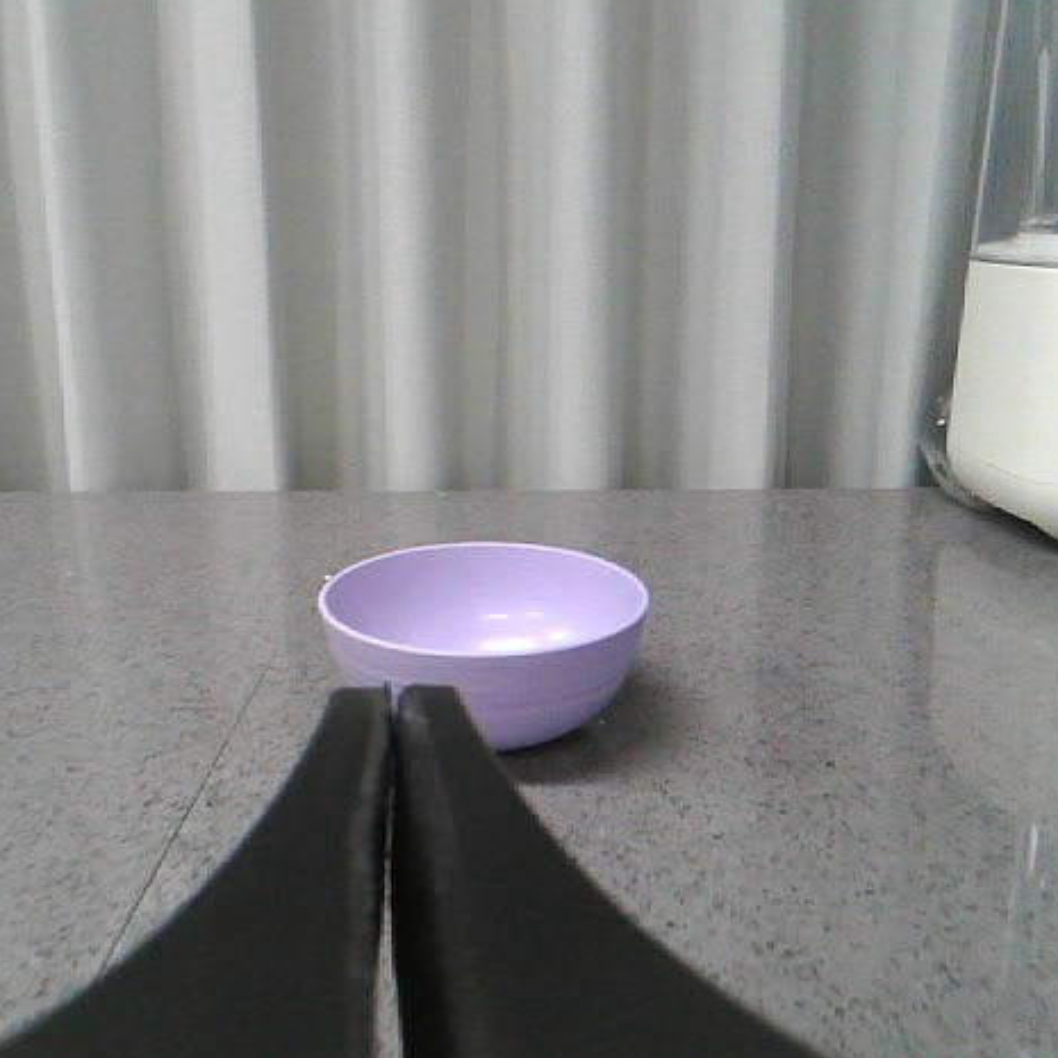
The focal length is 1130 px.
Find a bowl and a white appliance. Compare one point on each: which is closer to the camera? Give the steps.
Bowl: pixel (526, 626), depth ≈ 51.5 cm
White appliance: pixel (1038, 408), depth ≈ 65.3 cm
Compare the depths: 51.5 < 65.3
Closer to the camera: bowl
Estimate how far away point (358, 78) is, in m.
0.82
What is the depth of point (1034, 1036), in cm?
29.7
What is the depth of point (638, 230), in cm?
82.9
